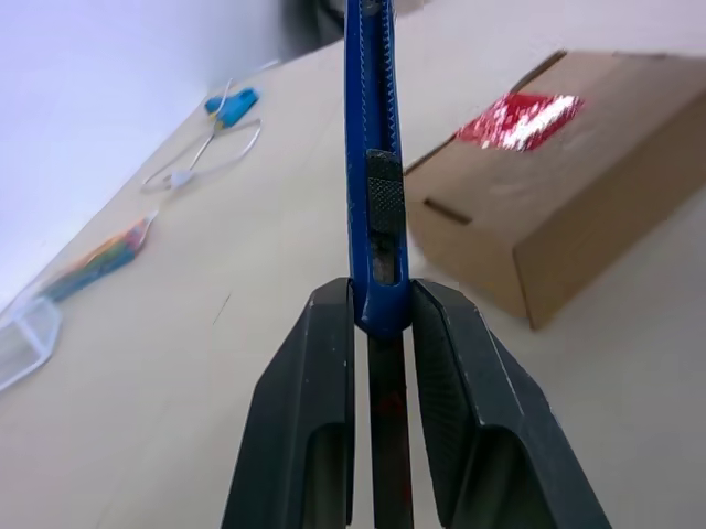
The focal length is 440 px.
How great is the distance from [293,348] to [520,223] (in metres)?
0.136

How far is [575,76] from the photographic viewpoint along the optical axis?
235 mm

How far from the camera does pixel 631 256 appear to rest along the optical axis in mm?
217

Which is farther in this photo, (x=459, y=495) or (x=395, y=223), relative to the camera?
(x=395, y=223)

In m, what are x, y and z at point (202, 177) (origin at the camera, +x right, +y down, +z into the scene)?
(-0.198, -0.117, 0.572)

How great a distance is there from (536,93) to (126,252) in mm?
449

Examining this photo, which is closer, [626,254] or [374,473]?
[374,473]

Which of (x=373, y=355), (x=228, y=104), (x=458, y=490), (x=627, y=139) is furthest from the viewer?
(x=228, y=104)

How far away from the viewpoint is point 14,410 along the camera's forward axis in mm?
372

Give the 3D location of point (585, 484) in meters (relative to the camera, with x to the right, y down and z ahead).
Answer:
(0.030, 0.028, 0.055)

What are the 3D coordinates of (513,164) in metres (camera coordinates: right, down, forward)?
(0.076, -0.048, 0.205)

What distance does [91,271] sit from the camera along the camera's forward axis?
510 millimetres

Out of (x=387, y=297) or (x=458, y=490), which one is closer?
(x=458, y=490)

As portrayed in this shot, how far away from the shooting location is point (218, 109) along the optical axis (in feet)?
2.314

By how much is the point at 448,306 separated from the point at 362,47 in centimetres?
7.9

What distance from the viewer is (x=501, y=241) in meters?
0.177

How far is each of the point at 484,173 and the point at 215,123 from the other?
23.40 inches

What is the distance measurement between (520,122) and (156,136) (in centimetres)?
72.8

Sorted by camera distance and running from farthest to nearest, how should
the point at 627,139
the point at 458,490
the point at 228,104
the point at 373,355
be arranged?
the point at 228,104 → the point at 627,139 → the point at 373,355 → the point at 458,490

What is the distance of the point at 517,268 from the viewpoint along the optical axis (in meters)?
0.178

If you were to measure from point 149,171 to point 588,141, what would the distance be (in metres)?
0.697

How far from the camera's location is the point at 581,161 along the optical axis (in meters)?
0.187

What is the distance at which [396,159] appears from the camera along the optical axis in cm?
10.7
